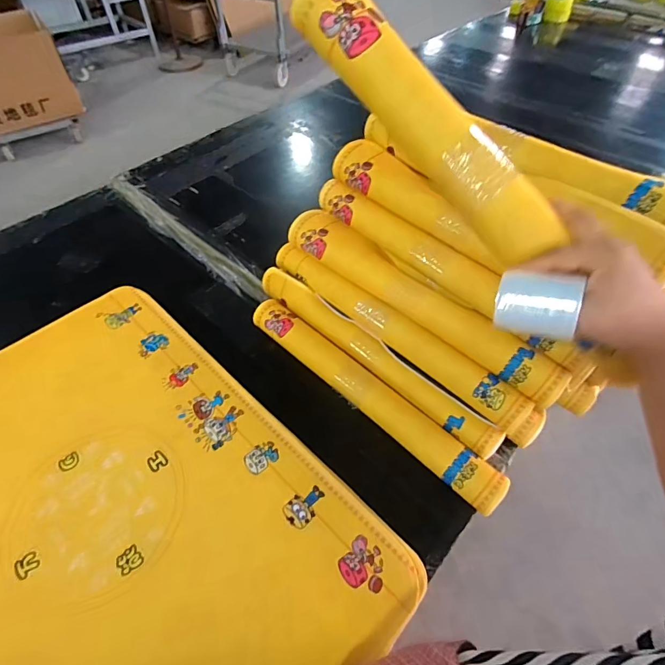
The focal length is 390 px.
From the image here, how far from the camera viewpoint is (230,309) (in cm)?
79.9

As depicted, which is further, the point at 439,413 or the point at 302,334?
the point at 302,334

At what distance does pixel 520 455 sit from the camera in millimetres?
1362

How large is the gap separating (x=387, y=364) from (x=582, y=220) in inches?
14.08

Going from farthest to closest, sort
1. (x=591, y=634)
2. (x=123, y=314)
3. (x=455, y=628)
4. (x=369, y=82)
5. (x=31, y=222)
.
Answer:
(x=455, y=628), (x=591, y=634), (x=31, y=222), (x=123, y=314), (x=369, y=82)

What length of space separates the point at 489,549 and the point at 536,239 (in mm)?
1334

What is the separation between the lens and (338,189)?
2.280ft

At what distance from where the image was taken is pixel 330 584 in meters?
0.505

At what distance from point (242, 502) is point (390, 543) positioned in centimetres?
21.5

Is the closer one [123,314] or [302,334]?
[302,334]

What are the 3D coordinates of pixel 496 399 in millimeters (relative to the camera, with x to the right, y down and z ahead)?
(231, 94, 560)

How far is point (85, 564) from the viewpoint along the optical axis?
52.2cm

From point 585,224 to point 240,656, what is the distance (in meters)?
0.593

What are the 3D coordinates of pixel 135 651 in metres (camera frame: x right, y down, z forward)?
(-0.236, 0.381, 0.469)

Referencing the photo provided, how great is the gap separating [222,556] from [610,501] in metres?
1.195

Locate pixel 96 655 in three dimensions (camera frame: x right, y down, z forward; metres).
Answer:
(-0.280, 0.382, 0.463)

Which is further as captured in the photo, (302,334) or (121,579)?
(302,334)

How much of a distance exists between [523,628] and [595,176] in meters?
1.374

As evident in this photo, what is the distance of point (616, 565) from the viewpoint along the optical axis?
1164mm

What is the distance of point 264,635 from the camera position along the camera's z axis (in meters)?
0.470

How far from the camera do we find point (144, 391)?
2.237 ft

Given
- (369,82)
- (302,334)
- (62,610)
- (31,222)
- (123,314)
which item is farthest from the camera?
(31,222)

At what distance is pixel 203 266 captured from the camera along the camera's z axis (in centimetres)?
90.3
